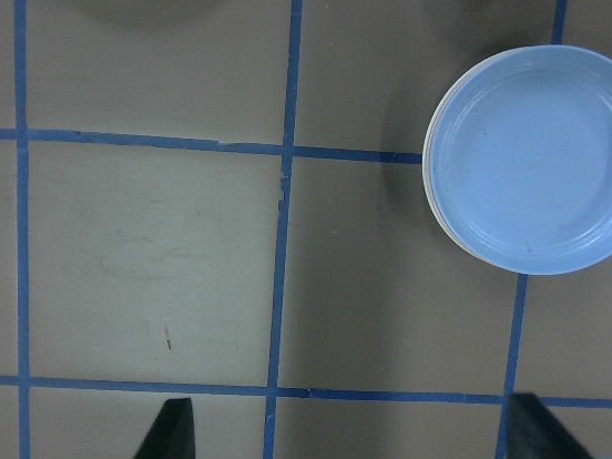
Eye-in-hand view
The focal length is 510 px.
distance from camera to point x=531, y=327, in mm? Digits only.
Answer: 519
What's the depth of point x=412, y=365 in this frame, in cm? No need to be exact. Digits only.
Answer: 52
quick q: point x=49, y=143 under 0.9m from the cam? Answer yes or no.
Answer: yes
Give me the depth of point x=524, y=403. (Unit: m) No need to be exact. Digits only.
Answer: 0.14
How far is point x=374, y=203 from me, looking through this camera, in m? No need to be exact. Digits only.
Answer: 0.49
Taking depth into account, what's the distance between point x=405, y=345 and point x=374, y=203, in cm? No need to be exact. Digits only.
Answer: 15
